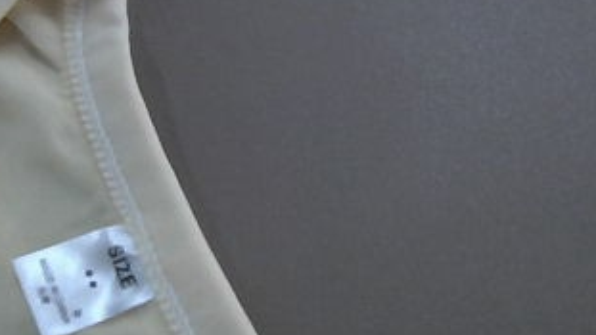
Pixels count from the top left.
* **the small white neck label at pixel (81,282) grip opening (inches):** 1.1
